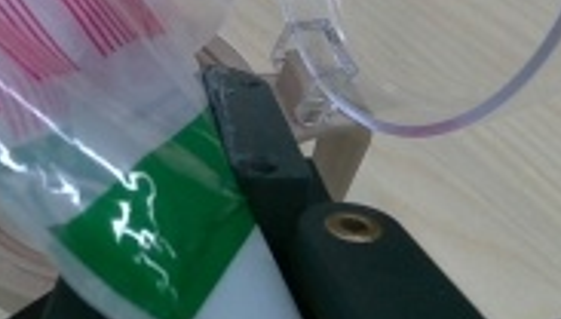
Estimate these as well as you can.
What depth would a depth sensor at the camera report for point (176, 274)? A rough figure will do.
0.07 metres
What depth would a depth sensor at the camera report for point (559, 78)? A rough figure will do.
0.10 metres
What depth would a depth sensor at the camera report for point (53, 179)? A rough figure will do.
0.07 metres
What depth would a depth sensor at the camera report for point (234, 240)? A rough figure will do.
0.08 metres
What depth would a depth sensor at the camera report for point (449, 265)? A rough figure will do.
0.25 metres
